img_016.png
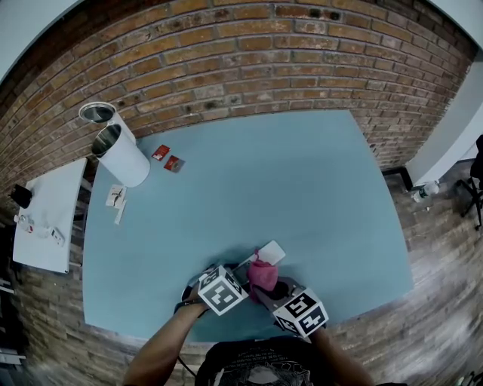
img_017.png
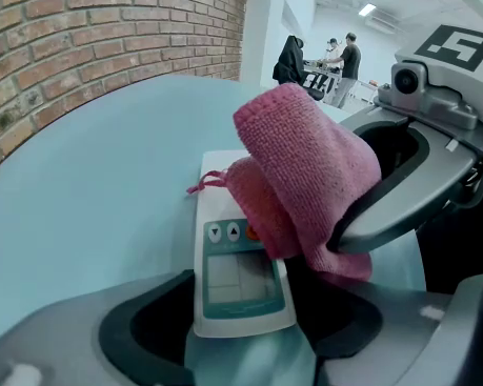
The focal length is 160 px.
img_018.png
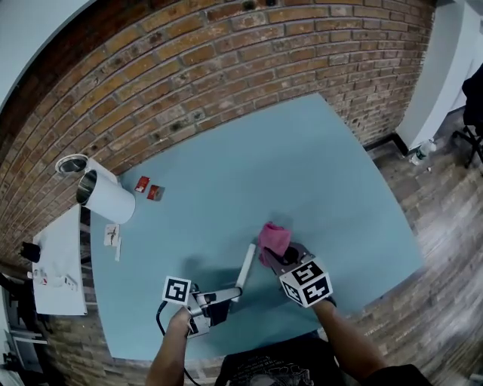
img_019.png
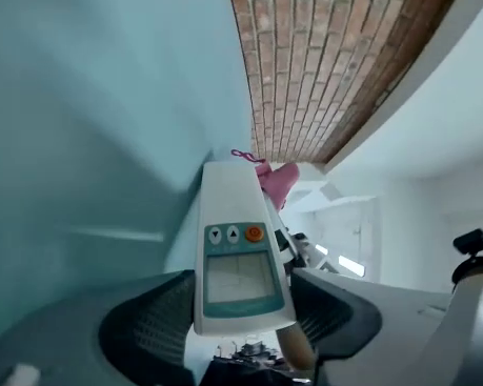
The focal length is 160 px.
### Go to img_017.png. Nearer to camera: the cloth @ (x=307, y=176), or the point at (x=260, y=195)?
cloth @ (x=307, y=176)

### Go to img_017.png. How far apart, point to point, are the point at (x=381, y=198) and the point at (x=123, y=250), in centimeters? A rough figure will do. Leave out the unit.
17

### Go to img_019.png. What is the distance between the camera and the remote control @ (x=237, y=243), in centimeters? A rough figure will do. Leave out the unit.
10

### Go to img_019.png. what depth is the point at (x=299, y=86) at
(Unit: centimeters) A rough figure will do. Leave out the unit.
61

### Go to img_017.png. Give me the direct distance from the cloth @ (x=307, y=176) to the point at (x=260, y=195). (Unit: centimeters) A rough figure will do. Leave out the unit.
3

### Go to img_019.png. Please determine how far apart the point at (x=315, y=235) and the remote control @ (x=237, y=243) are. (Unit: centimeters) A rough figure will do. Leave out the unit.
556

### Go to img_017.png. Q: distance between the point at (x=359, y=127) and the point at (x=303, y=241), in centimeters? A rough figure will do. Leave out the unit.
10

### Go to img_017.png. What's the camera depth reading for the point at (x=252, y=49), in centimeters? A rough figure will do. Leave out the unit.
102

